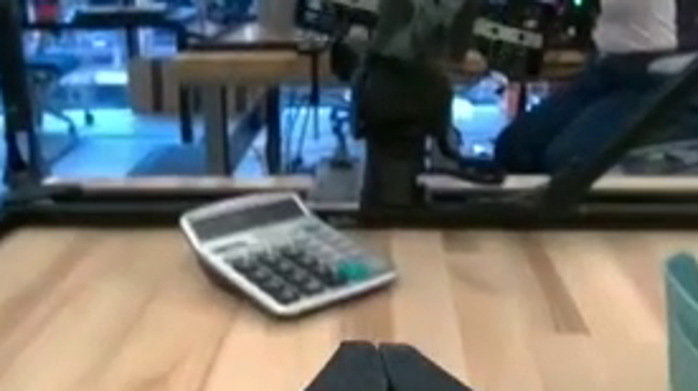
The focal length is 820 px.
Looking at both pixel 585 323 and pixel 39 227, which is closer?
pixel 585 323

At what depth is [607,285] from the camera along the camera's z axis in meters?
0.637

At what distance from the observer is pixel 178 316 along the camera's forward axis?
588 millimetres

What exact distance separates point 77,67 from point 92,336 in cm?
424.7

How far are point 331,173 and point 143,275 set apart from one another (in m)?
0.276

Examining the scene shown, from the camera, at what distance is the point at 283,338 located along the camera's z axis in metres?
0.551

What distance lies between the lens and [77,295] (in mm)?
621

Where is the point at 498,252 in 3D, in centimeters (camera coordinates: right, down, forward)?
(12.6, 5.0, 70.7)

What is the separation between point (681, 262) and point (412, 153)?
332 millimetres

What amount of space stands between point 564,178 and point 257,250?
300mm

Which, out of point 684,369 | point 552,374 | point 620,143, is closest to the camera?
point 684,369

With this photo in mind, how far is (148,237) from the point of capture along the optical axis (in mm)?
754

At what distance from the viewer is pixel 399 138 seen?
758 mm

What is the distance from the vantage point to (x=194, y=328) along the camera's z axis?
0.565m

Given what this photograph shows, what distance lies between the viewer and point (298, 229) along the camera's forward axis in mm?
691

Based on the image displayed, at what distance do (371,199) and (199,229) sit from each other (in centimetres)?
18.5

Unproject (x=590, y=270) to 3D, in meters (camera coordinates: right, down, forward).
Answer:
(0.192, 0.061, 0.667)

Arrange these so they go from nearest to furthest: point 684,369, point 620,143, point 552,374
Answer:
1. point 684,369
2. point 552,374
3. point 620,143

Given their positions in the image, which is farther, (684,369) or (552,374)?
(552,374)

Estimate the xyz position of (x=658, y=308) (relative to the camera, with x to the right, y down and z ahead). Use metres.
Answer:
(0.220, 0.081, 0.594)

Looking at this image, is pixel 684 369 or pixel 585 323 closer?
pixel 684 369

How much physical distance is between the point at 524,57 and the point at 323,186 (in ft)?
0.943

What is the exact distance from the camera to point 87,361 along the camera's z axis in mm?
518
